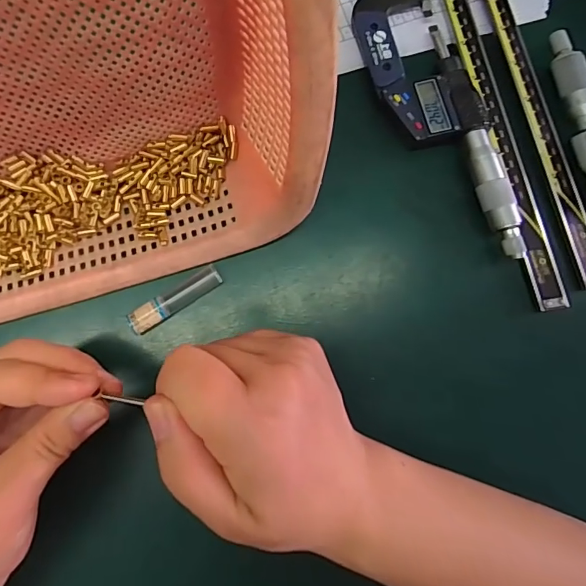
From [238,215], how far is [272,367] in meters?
0.11

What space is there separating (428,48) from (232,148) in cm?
14.6

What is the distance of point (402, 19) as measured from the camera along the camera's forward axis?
28.9 centimetres

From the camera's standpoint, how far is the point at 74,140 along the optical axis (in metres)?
0.24

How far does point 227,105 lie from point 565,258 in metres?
0.21

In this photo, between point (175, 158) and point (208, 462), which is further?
point (175, 158)

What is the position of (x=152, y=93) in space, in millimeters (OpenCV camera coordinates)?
(-73, -102, 215)

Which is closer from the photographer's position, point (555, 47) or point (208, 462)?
point (208, 462)

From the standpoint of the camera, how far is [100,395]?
18.6cm

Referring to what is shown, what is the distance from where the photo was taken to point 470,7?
288 millimetres

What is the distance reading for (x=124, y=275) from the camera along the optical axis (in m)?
0.25

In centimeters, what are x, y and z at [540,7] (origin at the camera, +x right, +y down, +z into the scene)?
(16.4, -19.2, 29.8)

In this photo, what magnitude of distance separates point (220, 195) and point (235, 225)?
0.02m

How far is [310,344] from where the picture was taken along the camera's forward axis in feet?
0.69

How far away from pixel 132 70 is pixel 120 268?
0.11 metres

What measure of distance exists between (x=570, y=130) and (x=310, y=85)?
0.649 ft

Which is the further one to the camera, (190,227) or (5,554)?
(190,227)

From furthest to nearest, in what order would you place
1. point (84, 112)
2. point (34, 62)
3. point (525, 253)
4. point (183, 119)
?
point (525, 253)
point (183, 119)
point (84, 112)
point (34, 62)

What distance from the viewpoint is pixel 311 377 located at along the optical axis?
0.633 feet

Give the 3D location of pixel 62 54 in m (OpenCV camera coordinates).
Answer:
(-0.106, -0.109, 0.186)

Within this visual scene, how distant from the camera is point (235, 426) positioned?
163 mm

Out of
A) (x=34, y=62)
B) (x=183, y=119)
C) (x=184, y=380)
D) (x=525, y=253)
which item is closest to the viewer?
(x=184, y=380)

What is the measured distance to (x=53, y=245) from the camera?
250 millimetres
